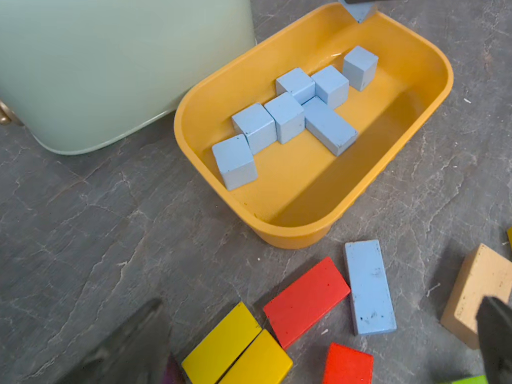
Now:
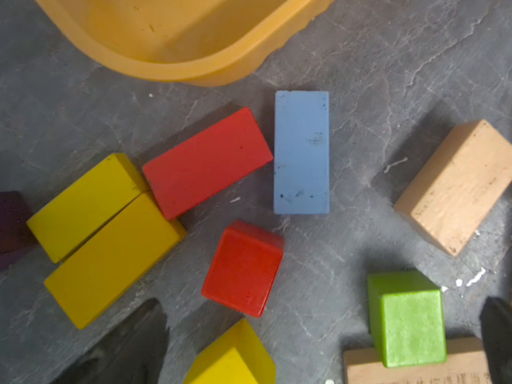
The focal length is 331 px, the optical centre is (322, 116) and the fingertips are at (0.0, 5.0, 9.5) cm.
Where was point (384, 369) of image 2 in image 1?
out of view
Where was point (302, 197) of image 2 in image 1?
[375, 318]
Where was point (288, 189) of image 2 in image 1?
[365, 312]
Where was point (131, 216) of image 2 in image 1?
[257, 348]
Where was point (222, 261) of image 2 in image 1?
[332, 369]
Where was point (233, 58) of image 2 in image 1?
[326, 223]
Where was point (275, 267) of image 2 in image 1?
[370, 371]
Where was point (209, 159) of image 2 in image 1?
[308, 296]
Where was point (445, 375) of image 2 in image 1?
out of view
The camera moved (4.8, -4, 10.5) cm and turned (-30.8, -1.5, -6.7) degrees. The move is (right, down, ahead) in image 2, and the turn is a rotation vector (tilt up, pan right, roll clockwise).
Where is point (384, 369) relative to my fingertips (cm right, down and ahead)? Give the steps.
Same point in image 1: out of view, so can't triangulate
Depth ≈ 16.3 cm
Right of the camera ≈ 3.1 cm
Down from the camera ≈ 11.7 cm
From the fingertips = (right, down, depth) − fingertips = (3.1, 11.7, 16.3) − (0.0, 5.0, 9.5) = (3.1, 6.7, 6.8) cm
Would the fingertips close on that exact spot? no
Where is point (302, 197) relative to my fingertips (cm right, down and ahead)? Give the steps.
Same point in image 1: (375, 318)
Lens distortion: small, but non-square pixels can throw off triangulation
Depth ≈ 16.9 cm
Right of the camera ≈ -1.0 cm
Down from the camera ≈ 3.9 cm
From the fingertips = (right, down, depth) − fingertips = (-1.0, 3.9, 16.9) − (0.0, 5.0, 9.5) = (-1.0, -1.1, 7.4) cm
Would the fingertips close on that exact spot? no
